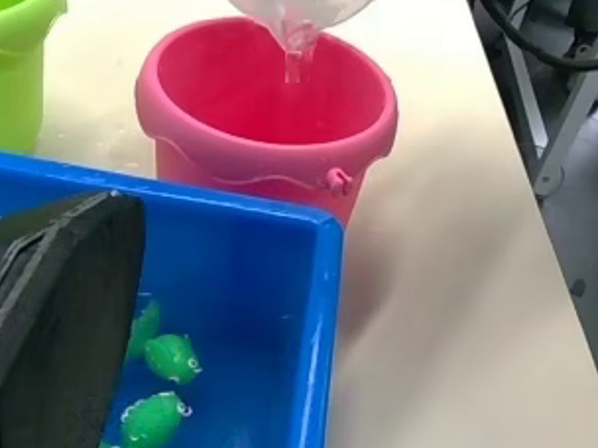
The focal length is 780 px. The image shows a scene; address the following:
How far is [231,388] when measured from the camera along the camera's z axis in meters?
0.293

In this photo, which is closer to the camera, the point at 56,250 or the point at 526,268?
the point at 56,250

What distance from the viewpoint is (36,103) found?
1.229 ft

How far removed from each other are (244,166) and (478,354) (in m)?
0.142

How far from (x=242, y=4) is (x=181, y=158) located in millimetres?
77

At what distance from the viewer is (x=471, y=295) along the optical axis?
37.7 centimetres

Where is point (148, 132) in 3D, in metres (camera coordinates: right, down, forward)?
(-0.058, -0.035, 0.302)

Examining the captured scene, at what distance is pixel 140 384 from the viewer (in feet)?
0.948

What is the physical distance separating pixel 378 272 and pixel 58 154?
17.1cm

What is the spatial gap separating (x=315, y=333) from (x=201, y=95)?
0.492 feet

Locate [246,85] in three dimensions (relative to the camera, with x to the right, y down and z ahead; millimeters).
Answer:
(-24, -65, 360)

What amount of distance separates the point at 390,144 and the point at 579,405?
143 mm

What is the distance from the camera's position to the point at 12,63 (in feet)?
1.119

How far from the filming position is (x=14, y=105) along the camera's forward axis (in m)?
0.357

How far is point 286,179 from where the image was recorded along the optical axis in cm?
29.1

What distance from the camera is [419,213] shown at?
41.5cm

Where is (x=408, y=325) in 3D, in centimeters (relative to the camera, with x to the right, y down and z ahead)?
(5.0, 4.6, 35.4)

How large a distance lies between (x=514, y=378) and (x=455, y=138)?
0.177 meters

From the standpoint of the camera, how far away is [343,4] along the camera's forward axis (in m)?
0.315
